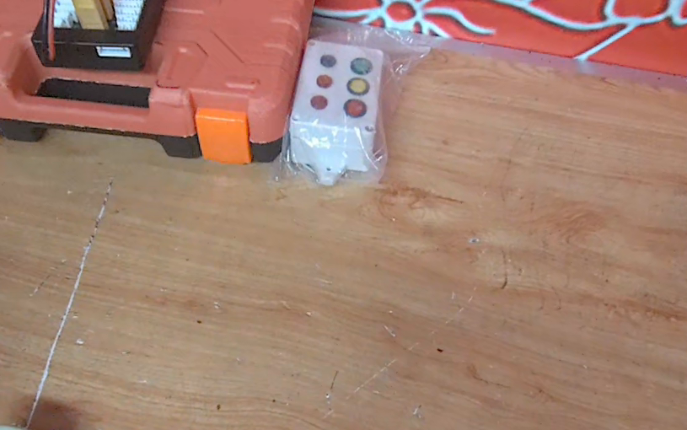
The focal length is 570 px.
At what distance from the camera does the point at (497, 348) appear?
Seen from the camera, the point at (497, 348) lies at a depth of 34.0 cm.
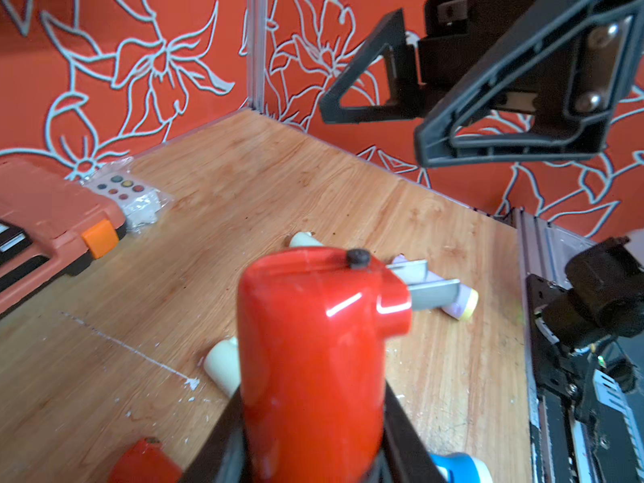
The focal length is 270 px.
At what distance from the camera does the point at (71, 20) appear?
Seen from the camera, the point at (71, 20) lies at a depth of 36.1 cm.
